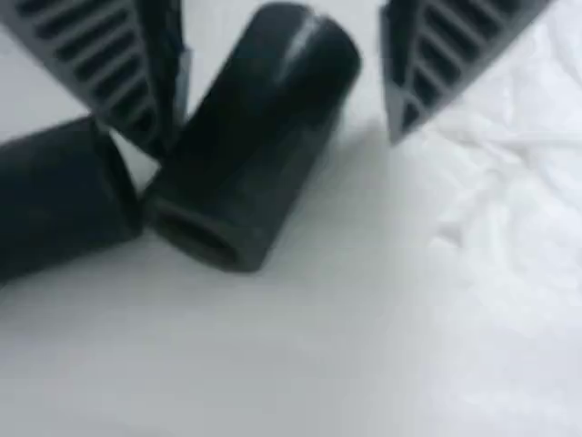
Prompt: Does the spot at pixel x=143, y=127 sit beyond the 20 centimeters mark from the camera? True or false?
Response: false

Prompt: At what distance from the camera does the spot at pixel x=264, y=109 appear?
Response: 11.2 centimeters

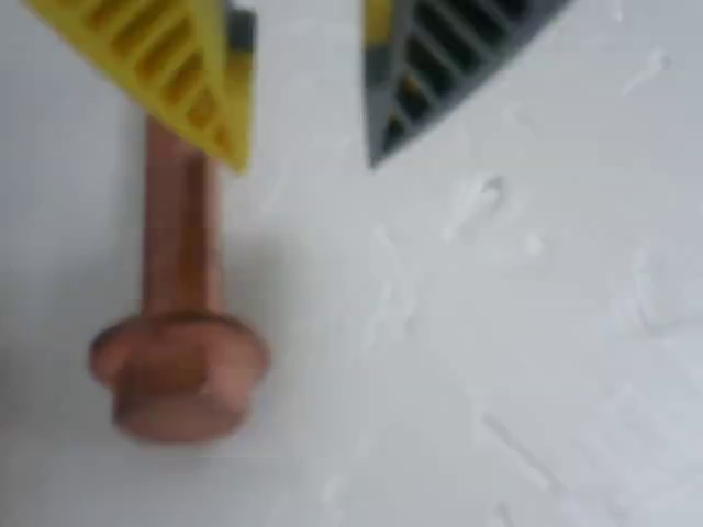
Prompt: Does the spot at pixel x=388, y=171 sit beyond the 20 centimeters mark from the camera? True or false?
Response: false

